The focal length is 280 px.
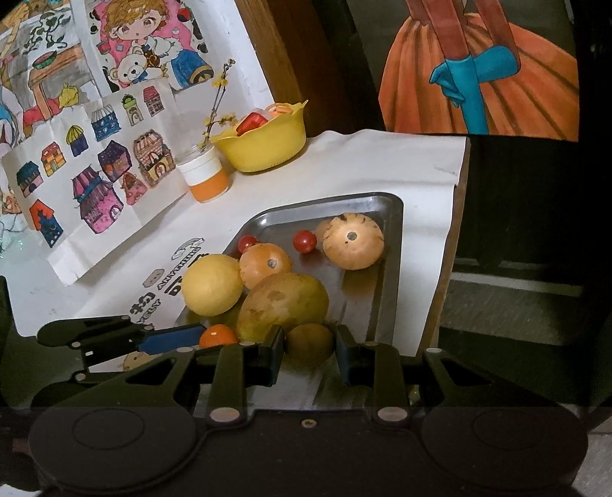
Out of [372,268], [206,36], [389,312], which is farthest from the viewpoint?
[206,36]

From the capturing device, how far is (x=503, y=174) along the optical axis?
2.163 ft

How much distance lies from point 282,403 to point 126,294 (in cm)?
31.6

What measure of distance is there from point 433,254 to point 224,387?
220 millimetres

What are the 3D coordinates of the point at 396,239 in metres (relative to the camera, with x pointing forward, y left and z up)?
(0.240, -0.076, 0.021)

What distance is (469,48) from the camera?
1.536 ft

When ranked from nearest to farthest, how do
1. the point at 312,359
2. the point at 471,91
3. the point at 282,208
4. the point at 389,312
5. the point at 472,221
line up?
1. the point at 312,359
2. the point at 389,312
3. the point at 282,208
4. the point at 471,91
5. the point at 472,221

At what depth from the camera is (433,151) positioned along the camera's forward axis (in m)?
0.405

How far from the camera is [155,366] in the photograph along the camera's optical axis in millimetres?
75

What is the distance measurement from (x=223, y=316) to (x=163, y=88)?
0.486 meters

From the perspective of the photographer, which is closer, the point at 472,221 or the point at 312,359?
the point at 312,359

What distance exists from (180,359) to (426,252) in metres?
0.221

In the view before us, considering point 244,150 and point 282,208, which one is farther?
point 244,150

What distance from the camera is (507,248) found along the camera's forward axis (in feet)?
2.645

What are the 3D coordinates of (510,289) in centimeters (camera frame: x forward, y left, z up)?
(84.0, -72.3, -9.0)

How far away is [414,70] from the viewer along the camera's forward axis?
586 mm

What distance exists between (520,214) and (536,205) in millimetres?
64

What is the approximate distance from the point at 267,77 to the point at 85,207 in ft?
1.608

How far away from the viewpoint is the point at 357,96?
2.350 feet

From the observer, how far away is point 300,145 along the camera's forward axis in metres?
0.533

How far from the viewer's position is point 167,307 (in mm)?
304

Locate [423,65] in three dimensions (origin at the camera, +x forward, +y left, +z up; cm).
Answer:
(56.4, -29.5, 51.3)

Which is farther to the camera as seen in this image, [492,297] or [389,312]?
[492,297]
